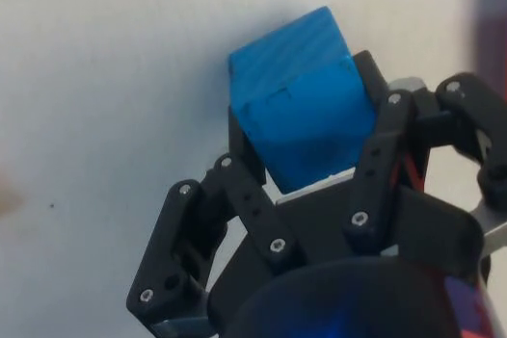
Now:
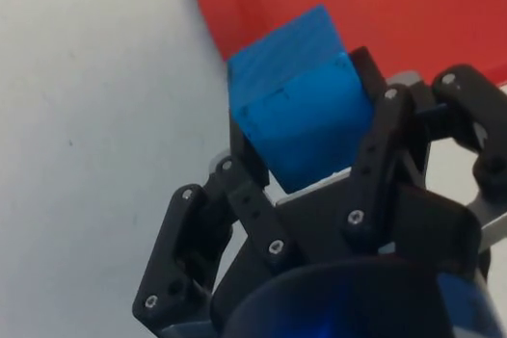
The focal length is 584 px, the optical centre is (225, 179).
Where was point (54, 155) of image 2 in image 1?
[208, 157]
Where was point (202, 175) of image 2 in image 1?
hidden
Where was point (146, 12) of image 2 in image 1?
out of view
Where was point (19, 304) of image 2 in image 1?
[85, 330]
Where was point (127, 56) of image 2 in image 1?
[360, 46]
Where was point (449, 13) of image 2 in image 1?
out of view
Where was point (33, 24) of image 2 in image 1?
out of view
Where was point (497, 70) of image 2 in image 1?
out of view
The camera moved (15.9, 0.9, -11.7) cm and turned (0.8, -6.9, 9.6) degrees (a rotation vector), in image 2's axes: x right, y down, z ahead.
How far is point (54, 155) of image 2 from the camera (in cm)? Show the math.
In image 1: (208, 157)
Lens distortion: small
With the camera's turn undone = (208, 157) rotated by (-0.8, 6.9, -9.6) degrees = (275, 162)
Shift in x = 275 - 54 = 221 px
Pixels from centre = 275 - 225 = 50 px
Depth = (focal length · move right - pixels from centre · move ahead) / shift = (584 · 15.9 - 50 · (-11.7)) / 221 = (9285.6 - (-585)) / 221 = 9870.6 / 221 = 44.7 cm
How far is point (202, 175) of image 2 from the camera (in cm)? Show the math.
In image 1: hidden, so can't triangulate
Depth by eye ≈ 46.4 cm
